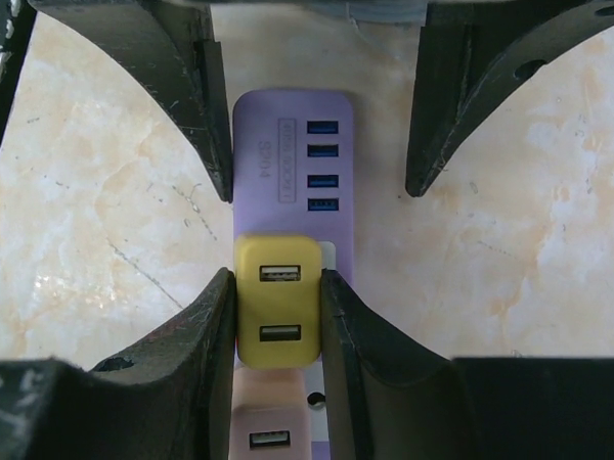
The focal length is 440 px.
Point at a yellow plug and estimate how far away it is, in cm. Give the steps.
Location: (278, 260)
Edge pixels: (278, 235), (278, 367)
Size in the image = 367 − 235 = 132 px
Actual size ≈ 3.9 cm
Distance = focal length × actual size / size in the image = 440 × 3.9 / 132 = 13.0 cm
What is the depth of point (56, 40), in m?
0.20
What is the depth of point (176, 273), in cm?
20.9
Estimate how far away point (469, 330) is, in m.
0.21
